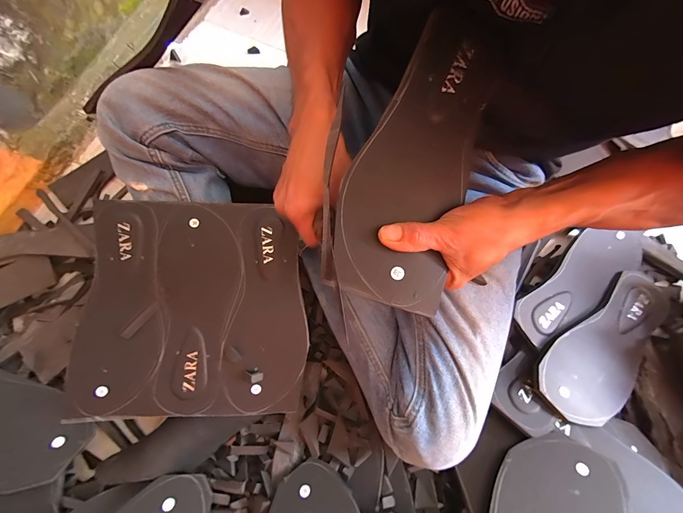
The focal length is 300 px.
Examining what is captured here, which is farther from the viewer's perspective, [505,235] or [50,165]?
[50,165]

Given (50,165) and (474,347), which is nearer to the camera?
(474,347)

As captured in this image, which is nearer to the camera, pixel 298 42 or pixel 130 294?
pixel 298 42

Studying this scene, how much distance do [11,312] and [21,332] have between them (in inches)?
2.01

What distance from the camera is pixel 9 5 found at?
423 millimetres

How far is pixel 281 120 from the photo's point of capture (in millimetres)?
376

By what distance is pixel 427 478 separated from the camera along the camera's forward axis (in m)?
0.361

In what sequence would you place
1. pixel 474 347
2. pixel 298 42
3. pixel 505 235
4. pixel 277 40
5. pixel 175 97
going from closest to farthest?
pixel 505 235 → pixel 298 42 → pixel 474 347 → pixel 175 97 → pixel 277 40

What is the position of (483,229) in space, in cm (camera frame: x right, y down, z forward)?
(10.7, -2.0, 22.2)

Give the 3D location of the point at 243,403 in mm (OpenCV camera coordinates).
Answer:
(-117, 175, 353)

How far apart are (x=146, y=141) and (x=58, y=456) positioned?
0.390m

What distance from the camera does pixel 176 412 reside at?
34.5 centimetres

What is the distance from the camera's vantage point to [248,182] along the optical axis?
0.433 metres

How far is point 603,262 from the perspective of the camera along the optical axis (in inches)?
17.28

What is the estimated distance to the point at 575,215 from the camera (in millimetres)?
235

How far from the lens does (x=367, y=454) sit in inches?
14.46

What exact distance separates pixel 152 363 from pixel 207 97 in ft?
1.067

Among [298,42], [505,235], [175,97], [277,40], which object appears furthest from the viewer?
[277,40]

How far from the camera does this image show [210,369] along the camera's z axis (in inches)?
13.90

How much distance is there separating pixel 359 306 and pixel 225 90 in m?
0.316

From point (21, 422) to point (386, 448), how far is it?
0.445 m

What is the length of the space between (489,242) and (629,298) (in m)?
0.351

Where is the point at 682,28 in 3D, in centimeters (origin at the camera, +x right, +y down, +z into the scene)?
(28.3, -18.8, 24.5)
